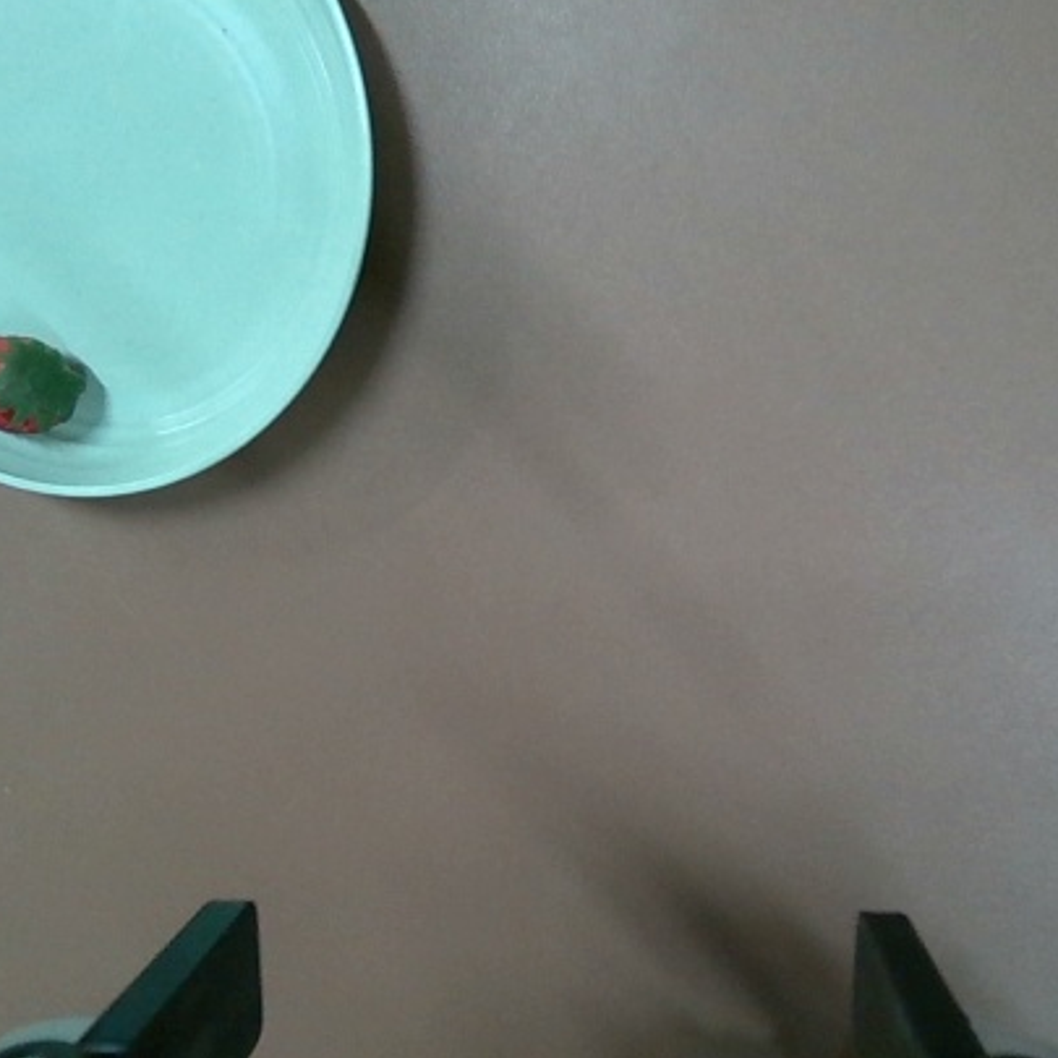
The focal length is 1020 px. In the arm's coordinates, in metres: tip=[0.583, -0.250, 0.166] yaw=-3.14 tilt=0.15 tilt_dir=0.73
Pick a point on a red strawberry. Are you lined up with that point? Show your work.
Red strawberry: at (24, 387)
Going straight down, the gripper lands at: (648, 679)
Error right in the image ≈ -0.187 m
Error up in the image ≈ 0.096 m
Image right, in the arm's axes = (cos(yaw), sin(yaw)) = (cos(-3.14), sin(-3.14)) = (-1.000, -0.002)
Image up, in the arm's axes = (-sin(yaw), cos(yaw)) = (0.002, -1.000)
Move = error right × image right + error up × image up = -0.187 × (-1.000, -0.002) + 0.096 × (0.002, -1.000) = (0.187, -0.096) m
New position = tip + move = (0.583, -0.250) + (0.187, -0.096) = (0.770, -0.346) m
Distance to move = √(0.187² + (-0.096)²) = 0.210 m
Lined up (within 0.02 m)? 0.210 ≥ 0.02, so no
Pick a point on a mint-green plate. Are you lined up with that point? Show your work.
Mint-green plate: at (95, 152)
Going straight down, the gripper lands at: (648, 679)
Error right in the image ≈ -0.172 m
Error up in the image ≈ 0.168 m
Image right, in the arm's axes = (cos(yaw), sin(yaw)) = (cos(-3.14), sin(-3.14)) = (-1.000, -0.002)
Image up, in the arm's axes = (-sin(yaw), cos(yaw)) = (0.002, -1.000)
Move = error right × image right + error up × image up = -0.172 × (-1.000, -0.002) + 0.168 × (0.002, -1.000) = (0.172, -0.168) m
New position = tip + move = (0.583, -0.250) + (0.172, -0.168) = (0.755, -0.418) m
Distance to move = √(0.172² + (-0.168)²) = 0.240 m
Lined up (within 0.02 m)? 0.240 ≥ 0.02, so no
